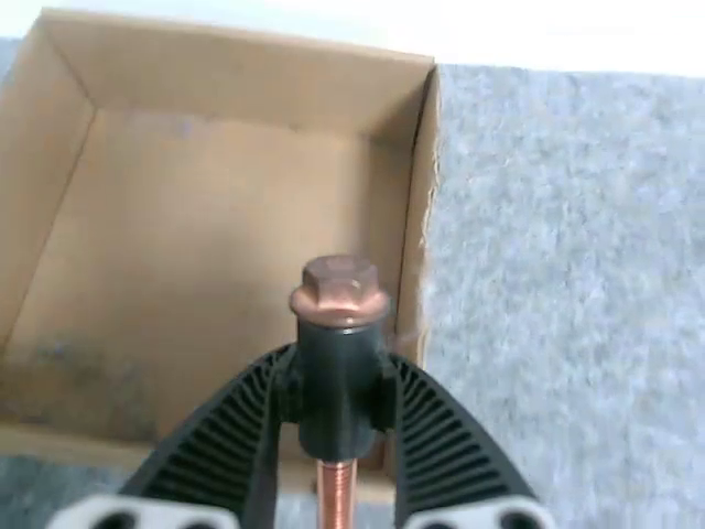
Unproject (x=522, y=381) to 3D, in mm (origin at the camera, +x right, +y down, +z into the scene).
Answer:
(62, 47, 198)

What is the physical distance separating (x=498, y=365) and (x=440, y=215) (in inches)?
2.77

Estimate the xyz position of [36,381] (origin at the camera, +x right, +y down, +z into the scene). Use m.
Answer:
(-0.128, 0.045, 0.193)

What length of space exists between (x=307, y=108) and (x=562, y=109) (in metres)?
0.13

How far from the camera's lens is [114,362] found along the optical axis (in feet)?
0.64

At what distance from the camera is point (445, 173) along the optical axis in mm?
233

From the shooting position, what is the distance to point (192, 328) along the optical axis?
0.660ft

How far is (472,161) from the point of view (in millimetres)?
236

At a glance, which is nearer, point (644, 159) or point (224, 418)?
point (224, 418)

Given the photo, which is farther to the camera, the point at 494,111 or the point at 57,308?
the point at 494,111

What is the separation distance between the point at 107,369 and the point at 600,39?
265 millimetres

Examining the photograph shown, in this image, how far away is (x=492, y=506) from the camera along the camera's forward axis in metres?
0.08

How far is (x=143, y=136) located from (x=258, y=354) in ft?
0.39

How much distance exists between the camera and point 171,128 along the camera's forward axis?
235mm

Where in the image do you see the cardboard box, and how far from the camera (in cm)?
(220, 65), 20.0 cm

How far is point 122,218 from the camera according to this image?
21.8 cm

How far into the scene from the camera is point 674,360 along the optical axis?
7.97 inches

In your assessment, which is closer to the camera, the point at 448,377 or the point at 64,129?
the point at 448,377
